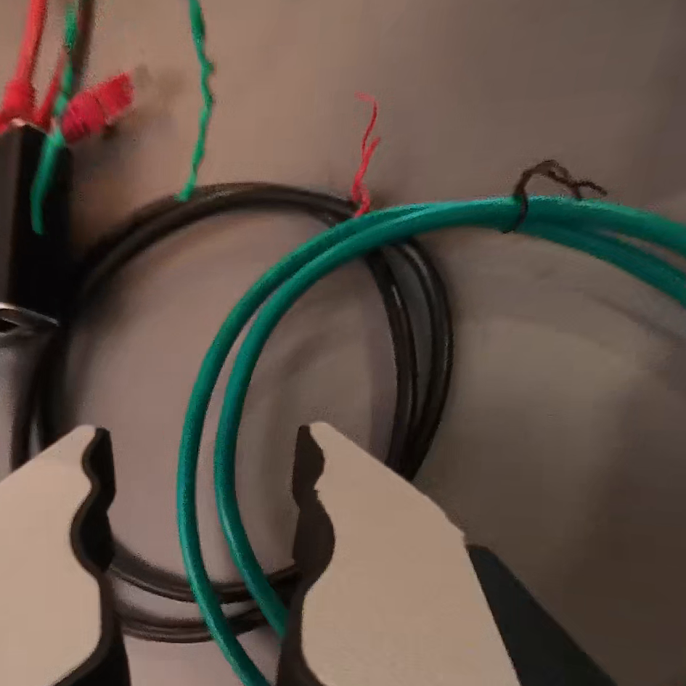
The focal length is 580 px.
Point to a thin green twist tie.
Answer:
(206, 70)

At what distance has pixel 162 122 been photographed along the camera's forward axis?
8.68 inches

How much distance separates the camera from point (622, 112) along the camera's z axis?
0.685 ft

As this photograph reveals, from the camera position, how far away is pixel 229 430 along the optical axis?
0.161 metres

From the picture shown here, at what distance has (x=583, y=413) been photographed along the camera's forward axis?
0.181 meters

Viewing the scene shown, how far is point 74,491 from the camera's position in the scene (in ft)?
0.299

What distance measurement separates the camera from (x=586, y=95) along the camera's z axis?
0.211 metres

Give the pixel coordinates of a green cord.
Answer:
(562,387)

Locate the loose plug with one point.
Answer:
[102, 104]

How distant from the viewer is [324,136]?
0.214 metres

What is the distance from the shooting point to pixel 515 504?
0.569ft

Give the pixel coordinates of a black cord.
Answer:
(260, 206)
